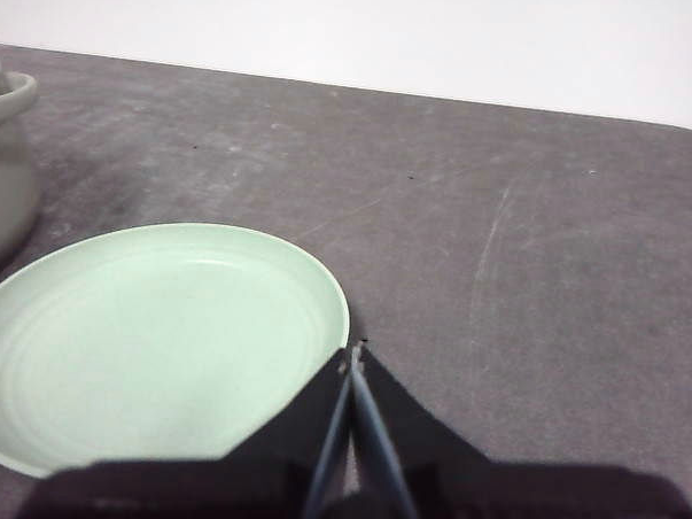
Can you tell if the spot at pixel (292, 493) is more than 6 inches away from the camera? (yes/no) No.
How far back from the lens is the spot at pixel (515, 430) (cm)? Roughly 26.6 centimetres.
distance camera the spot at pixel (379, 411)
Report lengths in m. Roughly 0.094 metres.
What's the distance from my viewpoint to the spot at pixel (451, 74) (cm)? Roughly 73.1 centimetres.
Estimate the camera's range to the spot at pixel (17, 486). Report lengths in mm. Roughly 225 millimetres.
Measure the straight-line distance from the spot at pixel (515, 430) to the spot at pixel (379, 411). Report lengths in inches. Roughly 7.8 inches.
